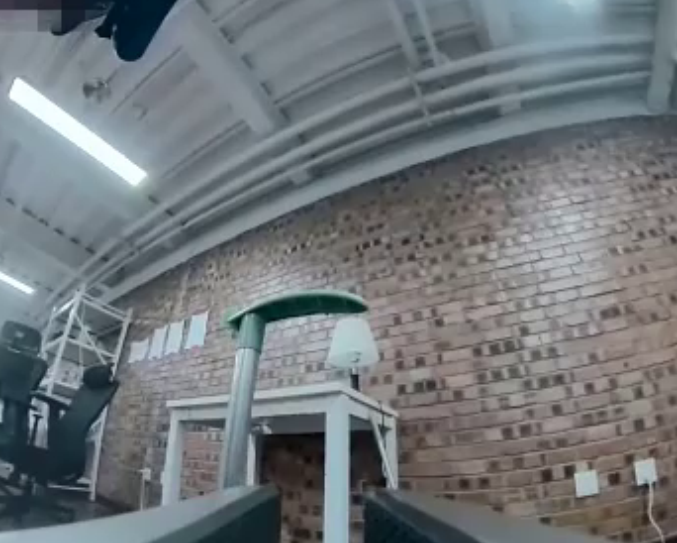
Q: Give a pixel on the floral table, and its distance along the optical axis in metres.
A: no floral table in view
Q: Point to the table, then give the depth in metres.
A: (329, 425), 0.7 m
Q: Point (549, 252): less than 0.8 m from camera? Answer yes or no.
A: no
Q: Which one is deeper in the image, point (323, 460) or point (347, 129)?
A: point (347, 129)
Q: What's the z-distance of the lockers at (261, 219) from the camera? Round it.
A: not in frame
